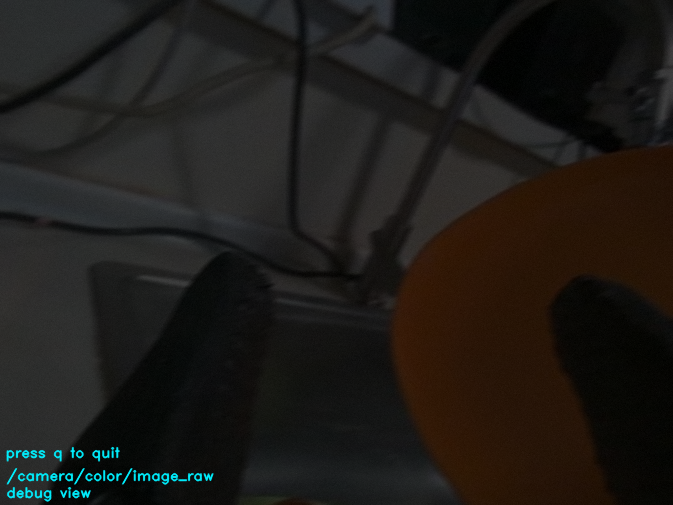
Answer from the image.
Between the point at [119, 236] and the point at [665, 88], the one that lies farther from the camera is the point at [119, 236].
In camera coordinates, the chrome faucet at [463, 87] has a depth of 47.4 centimeters.
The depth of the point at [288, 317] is 45.1 centimeters.
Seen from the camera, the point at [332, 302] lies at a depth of 49.6 centimeters.
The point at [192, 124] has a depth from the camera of 45.8 centimeters.
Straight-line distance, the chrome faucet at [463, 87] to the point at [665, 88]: 18.3 centimeters.
